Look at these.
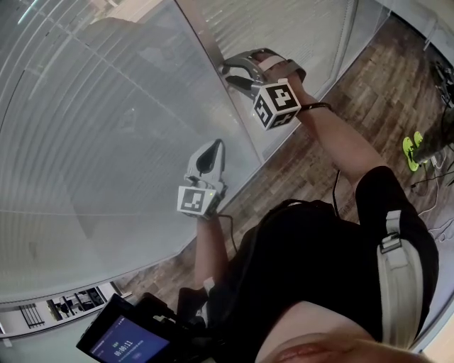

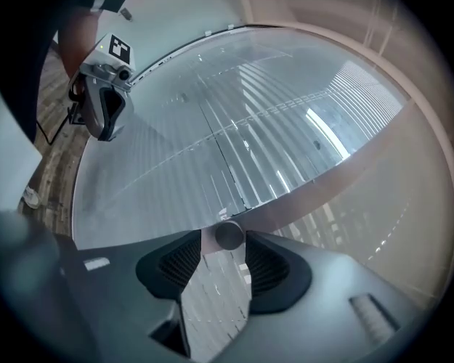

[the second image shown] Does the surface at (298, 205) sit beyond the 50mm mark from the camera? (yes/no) yes
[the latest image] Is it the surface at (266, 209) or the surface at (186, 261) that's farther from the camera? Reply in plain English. In terms of distance to the camera, between the surface at (266, 209) and the surface at (186, 261) the larger belongs to the surface at (266, 209).
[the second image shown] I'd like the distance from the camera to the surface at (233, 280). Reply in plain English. The distance from the camera to the surface at (233, 280) is 110mm.
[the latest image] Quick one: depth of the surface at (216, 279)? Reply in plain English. The surface at (216, 279) has a depth from the camera of 113mm.
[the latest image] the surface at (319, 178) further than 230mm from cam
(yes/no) no
